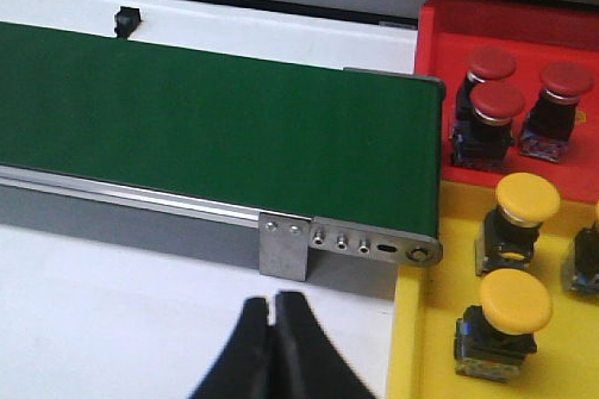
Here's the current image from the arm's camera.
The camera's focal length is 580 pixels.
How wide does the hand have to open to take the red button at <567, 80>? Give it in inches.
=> 1.4 in wide.
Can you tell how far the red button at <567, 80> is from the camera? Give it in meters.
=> Depth: 0.434 m.
